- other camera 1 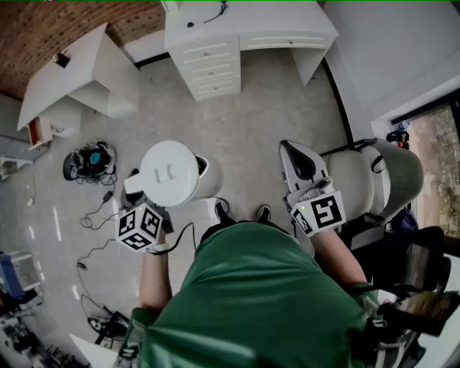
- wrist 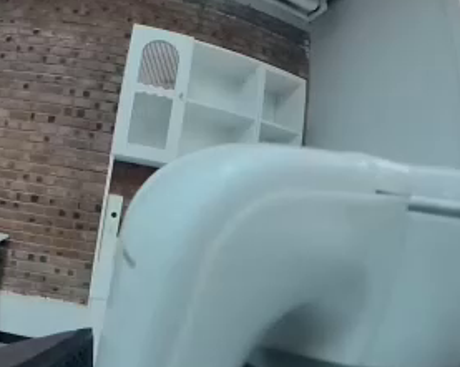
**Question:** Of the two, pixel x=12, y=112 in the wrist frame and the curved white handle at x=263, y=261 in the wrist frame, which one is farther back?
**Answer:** pixel x=12, y=112 in the wrist frame

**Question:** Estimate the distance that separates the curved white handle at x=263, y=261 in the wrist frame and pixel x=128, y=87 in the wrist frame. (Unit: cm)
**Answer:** about 119.4 centimetres

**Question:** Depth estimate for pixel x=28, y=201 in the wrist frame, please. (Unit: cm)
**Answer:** about 109.6 centimetres

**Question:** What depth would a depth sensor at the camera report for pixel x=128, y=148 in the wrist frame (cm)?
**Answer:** about 106.3 centimetres

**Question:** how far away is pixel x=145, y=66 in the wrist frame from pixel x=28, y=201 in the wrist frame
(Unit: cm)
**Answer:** about 98.9 centimetres

